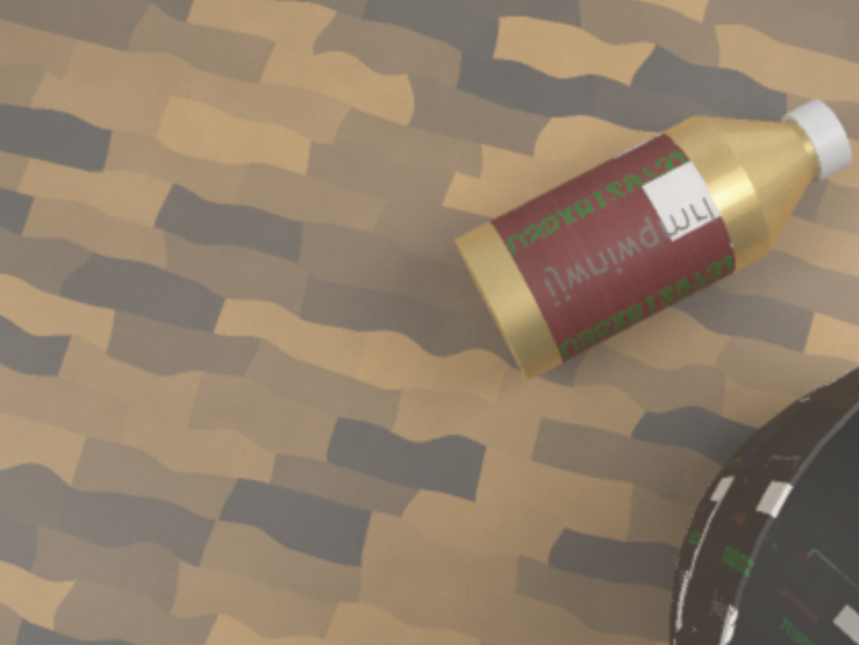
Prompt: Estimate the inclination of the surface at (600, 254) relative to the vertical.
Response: 82 deg

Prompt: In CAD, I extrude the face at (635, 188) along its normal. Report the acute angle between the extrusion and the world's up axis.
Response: 23 deg

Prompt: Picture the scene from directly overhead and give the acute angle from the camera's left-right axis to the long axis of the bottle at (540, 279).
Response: 27 deg

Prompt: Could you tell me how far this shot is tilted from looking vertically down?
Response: 8 deg

